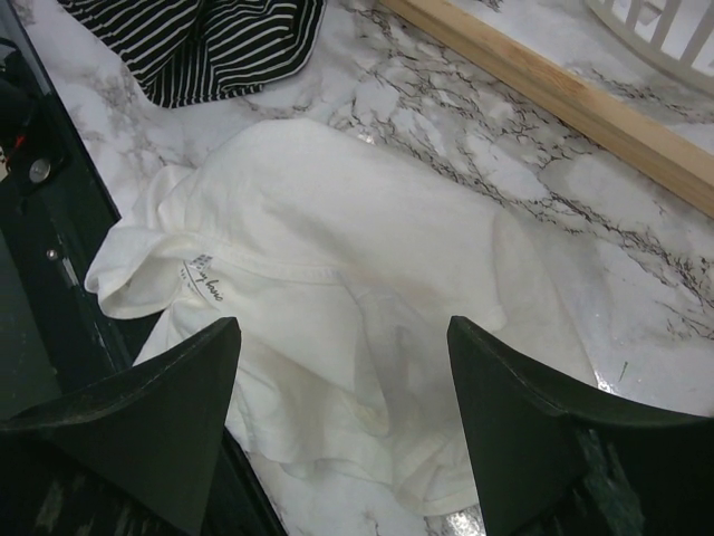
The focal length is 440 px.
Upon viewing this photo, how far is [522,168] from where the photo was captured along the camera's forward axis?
1.046ft

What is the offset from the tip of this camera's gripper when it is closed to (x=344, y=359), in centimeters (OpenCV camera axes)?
(-0.3, 3.3, 11.1)

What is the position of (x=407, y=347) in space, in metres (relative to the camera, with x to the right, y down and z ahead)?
(0.021, 0.034, 0.190)

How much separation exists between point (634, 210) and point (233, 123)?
13.38 inches

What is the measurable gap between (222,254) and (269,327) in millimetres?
60

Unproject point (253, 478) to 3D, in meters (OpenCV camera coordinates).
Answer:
(-0.082, 0.160, 0.335)

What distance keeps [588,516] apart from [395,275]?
0.18m

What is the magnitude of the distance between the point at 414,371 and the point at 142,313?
29.7 centimetres

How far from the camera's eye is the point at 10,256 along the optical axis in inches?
18.43

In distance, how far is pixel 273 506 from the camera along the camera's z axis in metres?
0.32

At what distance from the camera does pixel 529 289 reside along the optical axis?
259mm

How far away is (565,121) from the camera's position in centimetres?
30.8

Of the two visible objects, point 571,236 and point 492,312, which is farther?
point 571,236

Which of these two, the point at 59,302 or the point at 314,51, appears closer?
the point at 314,51

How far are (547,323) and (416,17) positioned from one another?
261mm

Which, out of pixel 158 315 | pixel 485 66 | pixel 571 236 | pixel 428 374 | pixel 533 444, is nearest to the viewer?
pixel 533 444

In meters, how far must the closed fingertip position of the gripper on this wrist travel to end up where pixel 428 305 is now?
0.09

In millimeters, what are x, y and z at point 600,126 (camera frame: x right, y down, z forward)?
(155, -92, 279)

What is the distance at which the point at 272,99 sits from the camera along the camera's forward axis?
1.319ft

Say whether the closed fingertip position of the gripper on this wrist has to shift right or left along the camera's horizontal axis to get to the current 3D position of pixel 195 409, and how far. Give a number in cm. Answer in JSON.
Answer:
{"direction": "left", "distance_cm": 3.5}

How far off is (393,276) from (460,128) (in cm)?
16.3

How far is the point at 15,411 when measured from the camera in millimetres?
419

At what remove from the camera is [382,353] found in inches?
7.47

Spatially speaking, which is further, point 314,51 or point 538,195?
point 314,51

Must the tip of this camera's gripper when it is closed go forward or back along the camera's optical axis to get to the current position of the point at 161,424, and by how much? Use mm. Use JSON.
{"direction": "back", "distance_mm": 58}

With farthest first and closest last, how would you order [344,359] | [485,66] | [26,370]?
[26,370] → [485,66] → [344,359]

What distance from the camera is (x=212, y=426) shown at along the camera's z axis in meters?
0.12
